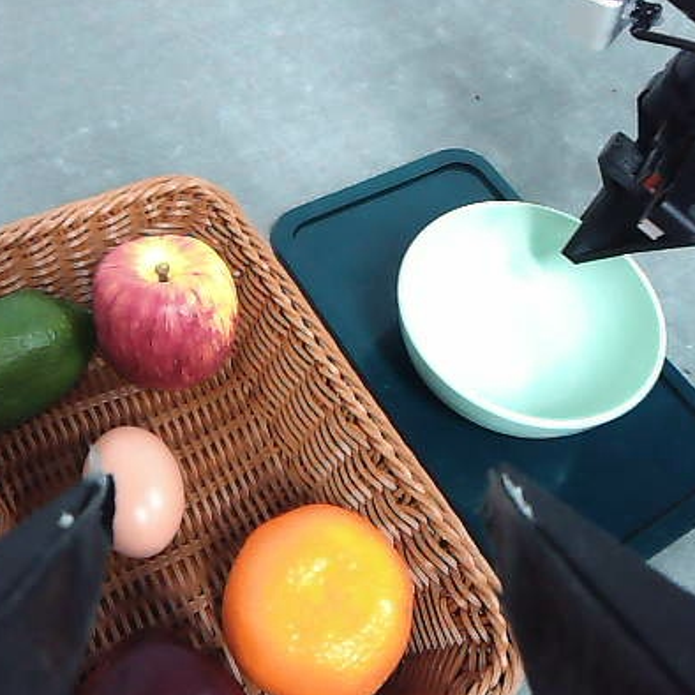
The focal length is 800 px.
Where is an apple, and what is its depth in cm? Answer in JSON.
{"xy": [166, 302], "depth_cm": 36.6}
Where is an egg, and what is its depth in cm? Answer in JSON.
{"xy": [141, 466], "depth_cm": 35.4}
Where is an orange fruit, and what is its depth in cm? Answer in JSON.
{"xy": [318, 595], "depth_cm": 31.1}
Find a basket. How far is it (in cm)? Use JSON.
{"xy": [283, 431], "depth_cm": 40.9}
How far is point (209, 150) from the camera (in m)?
0.533
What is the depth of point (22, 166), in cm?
50.8
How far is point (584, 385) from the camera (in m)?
0.436
